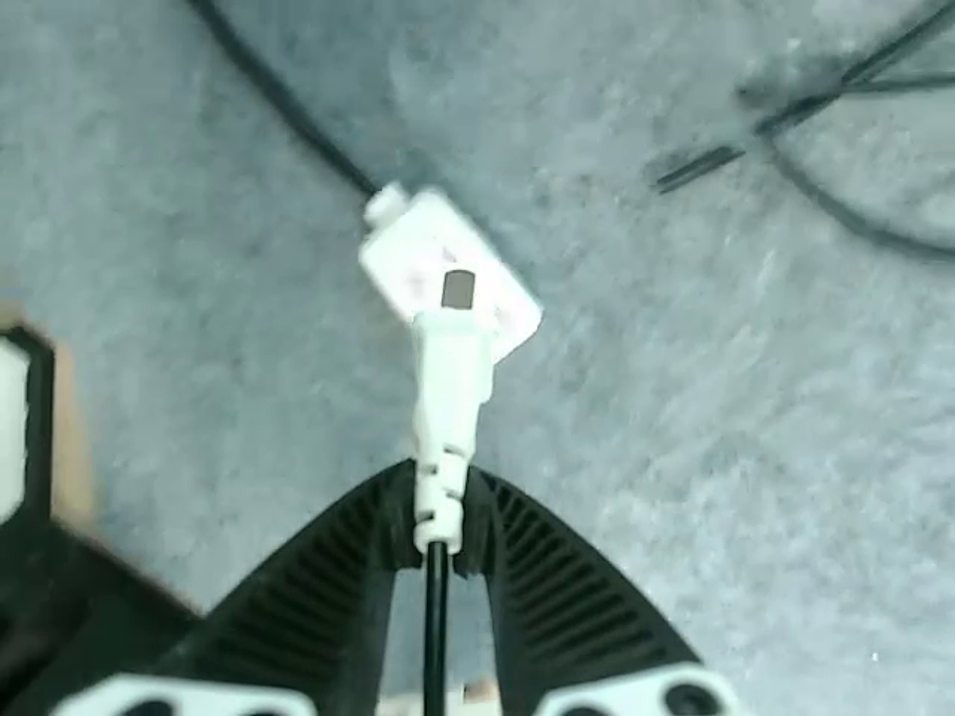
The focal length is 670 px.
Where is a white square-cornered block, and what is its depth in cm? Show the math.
Location: (420, 239)
Endpoints: (395, 313), (486, 239)
Apparent span = sqrt((486 - 395)**2 + (313 - 239)**2) = 117 px
Real span ~ 3.2 cm
Depth = focal length * real span / apparent span = 670 * 3.2 / 117 = 18.3 cm
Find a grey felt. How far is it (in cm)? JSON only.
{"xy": [727, 399], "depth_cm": 20.9}
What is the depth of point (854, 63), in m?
0.187
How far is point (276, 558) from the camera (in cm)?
9.8
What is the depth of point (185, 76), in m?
0.185
